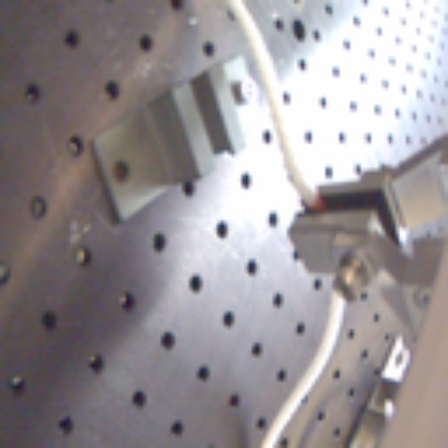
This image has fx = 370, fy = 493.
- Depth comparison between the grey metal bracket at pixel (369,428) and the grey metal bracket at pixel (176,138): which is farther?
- the grey metal bracket at pixel (369,428)
